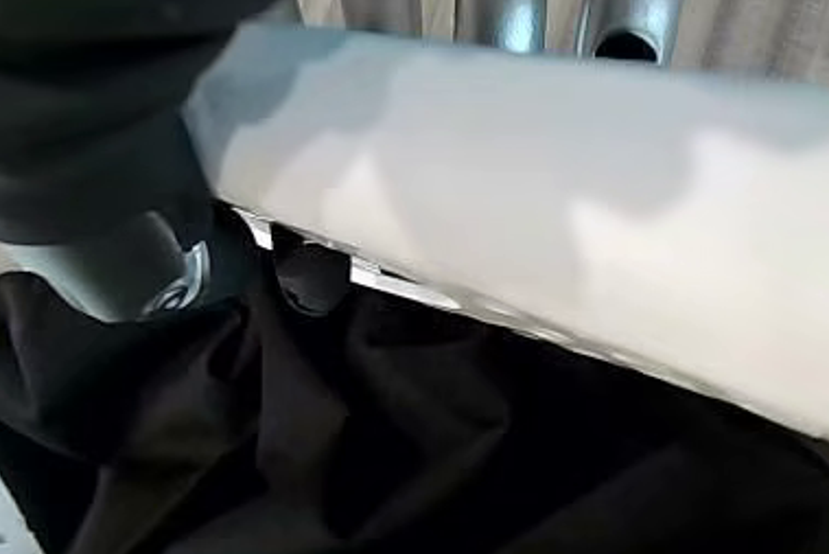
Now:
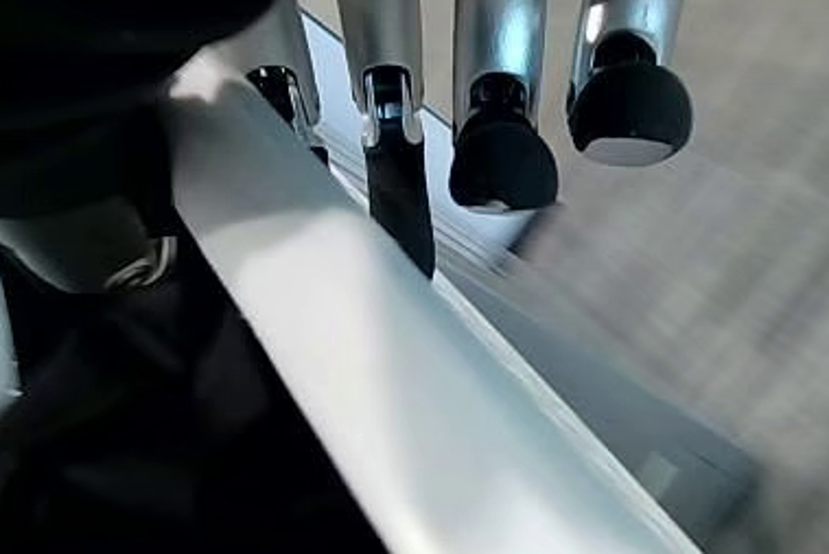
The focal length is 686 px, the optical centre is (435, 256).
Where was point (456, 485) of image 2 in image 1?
moved
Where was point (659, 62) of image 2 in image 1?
on the gripper
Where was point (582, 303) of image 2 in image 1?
hidden
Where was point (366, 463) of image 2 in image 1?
moved
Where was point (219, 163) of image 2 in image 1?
moved
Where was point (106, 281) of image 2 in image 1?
on the gripper
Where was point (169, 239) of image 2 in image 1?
on the gripper
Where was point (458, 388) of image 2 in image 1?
moved
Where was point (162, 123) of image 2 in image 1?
on the gripper
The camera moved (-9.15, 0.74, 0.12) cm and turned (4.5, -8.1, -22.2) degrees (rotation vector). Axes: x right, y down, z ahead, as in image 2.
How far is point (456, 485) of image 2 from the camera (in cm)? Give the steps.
Same point in image 1: it moved, so can't triangulate
Depth ≈ 7.5 cm
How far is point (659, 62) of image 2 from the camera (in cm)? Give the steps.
Same point in image 1: it moves with the camera, so can't triangulate
Depth ≈ 12.1 cm
